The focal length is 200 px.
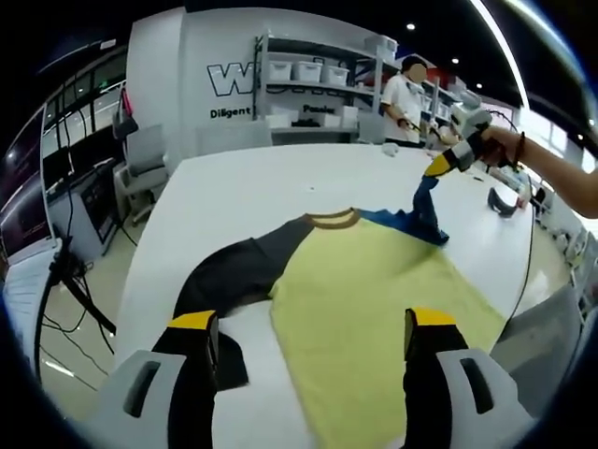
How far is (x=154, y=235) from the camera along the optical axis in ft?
1.211

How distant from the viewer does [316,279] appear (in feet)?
0.986

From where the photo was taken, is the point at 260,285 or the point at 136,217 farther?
the point at 136,217

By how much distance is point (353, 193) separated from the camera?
572 mm

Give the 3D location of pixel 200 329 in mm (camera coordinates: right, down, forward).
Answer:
(-51, 52, 78)

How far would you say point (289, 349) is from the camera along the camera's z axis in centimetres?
20.7

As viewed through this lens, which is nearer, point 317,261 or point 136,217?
point 317,261

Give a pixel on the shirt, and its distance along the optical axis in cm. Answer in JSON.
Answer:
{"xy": [374, 290], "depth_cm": 28.3}

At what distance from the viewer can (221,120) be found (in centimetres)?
219.1

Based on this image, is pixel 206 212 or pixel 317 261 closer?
pixel 317 261

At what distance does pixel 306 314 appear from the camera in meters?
0.247

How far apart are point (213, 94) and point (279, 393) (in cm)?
280.5

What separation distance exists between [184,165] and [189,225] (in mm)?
581

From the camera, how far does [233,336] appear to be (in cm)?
21.7

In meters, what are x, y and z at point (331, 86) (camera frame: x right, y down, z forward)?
(0.323, -1.604, 1.896)

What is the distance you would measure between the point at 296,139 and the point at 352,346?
2730 mm

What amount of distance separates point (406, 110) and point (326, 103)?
1.656 meters

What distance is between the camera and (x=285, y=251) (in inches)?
13.87
